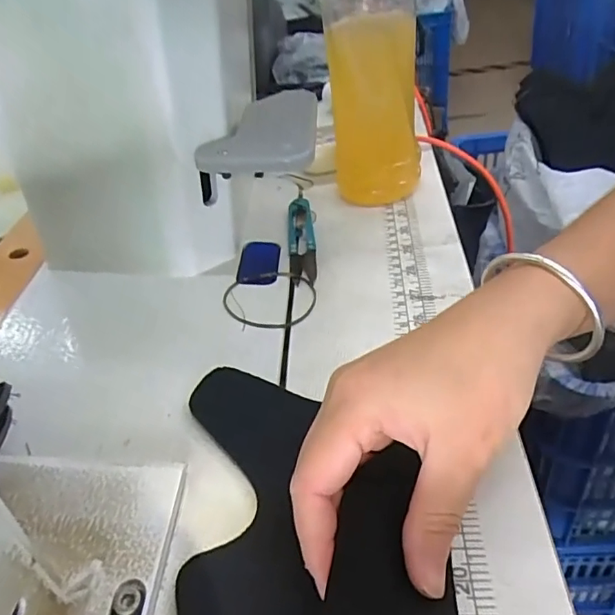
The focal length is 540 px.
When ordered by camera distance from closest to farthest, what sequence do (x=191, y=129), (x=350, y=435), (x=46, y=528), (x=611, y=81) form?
(x=350, y=435) < (x=46, y=528) < (x=191, y=129) < (x=611, y=81)

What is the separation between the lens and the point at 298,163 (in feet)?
1.02

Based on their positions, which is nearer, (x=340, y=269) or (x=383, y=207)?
(x=340, y=269)

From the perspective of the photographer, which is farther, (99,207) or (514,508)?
(99,207)

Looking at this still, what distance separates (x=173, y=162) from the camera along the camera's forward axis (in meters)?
0.33

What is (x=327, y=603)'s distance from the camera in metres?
0.20

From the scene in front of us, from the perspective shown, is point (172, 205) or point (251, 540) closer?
point (251, 540)

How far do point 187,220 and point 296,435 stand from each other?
16.7 cm

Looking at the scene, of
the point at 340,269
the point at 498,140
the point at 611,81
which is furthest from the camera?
the point at 498,140

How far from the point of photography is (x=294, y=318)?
0.34 meters

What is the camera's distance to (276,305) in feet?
1.14

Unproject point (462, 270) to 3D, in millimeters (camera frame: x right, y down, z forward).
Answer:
(103, -24, 355)

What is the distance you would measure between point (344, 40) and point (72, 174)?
0.637 ft

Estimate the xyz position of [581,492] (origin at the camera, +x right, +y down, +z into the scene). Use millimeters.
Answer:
(303, 205, 592)

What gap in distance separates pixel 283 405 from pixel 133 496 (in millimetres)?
84

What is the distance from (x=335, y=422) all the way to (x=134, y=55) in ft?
0.72

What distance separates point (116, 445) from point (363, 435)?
13.9 cm

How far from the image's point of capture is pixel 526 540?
0.707 feet

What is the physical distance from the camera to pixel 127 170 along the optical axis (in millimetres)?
326

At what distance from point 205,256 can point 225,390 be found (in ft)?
0.41

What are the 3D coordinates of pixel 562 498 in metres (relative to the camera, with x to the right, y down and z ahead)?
(0.282, 0.211, 0.592)

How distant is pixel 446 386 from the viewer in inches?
7.62

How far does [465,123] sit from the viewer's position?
2.58m
